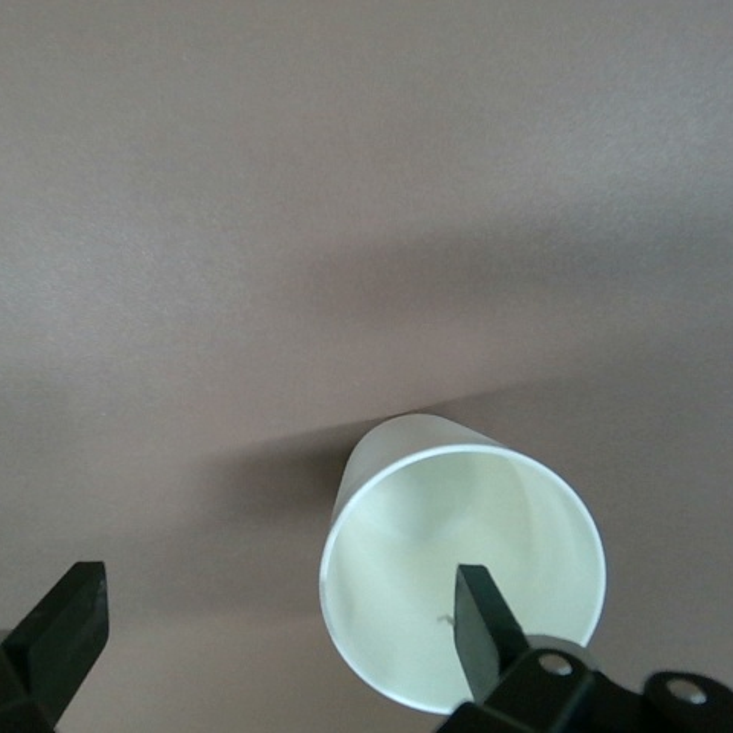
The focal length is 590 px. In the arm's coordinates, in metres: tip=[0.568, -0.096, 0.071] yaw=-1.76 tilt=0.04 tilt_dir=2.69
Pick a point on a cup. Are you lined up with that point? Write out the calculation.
Cup: at (437, 497)
Going straight down, the gripper lands at: (294, 500)
Gap right in the image: about 0.058 m
Gap up in the image: about 0.001 m
Image right, in the arm's axes = (cos(yaw), sin(yaw)) = (cos(-1.76), sin(-1.76)) = (-0.188, -0.982)
Image up, in the arm's axes = (-sin(yaw), cos(yaw)) = (0.982, -0.188)
Move = gap right * image right + gap up * image up = 0.058 * (-0.188, -0.982) + 0.001 * (0.982, -0.188) = (-0.010, -0.057) m
Goal = tip + move = (0.568, -0.096) + (-0.010, -0.057) = (0.558, -0.153) m
Distance to move = sqrt((-0.010)^2 + (-0.057)^2) = 0.058 m
Lined up (within 0.02 m)? 0.058 >= 0.02, so no
